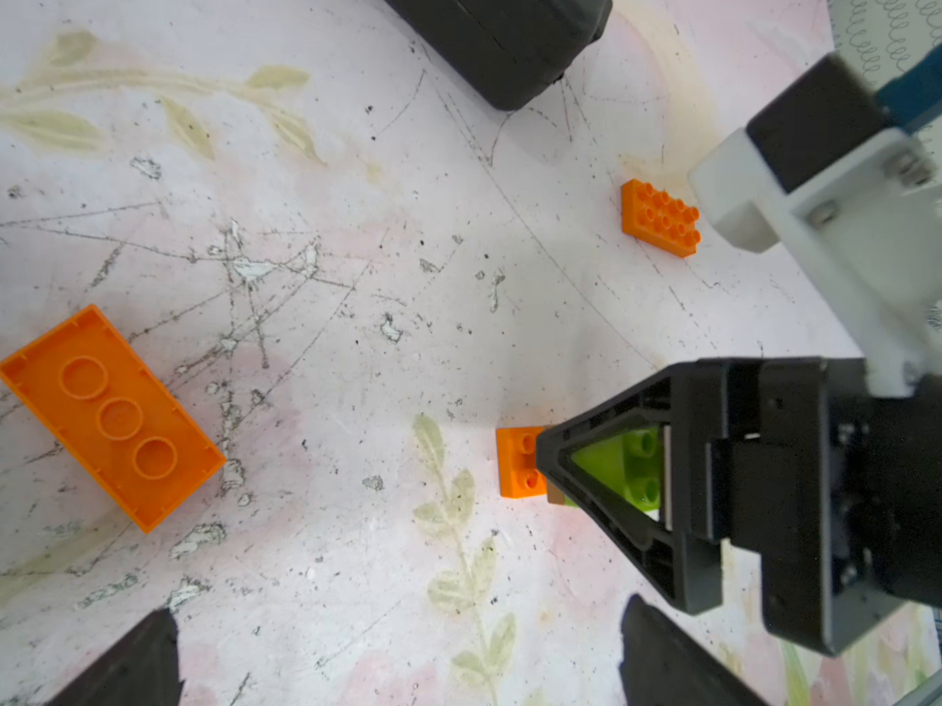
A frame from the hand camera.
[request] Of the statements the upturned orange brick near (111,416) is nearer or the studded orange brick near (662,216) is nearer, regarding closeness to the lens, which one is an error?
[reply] the studded orange brick is nearer
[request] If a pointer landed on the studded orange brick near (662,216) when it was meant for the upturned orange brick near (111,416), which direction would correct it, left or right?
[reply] left
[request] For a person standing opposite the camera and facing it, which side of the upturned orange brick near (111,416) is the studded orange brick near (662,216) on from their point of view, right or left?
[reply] left
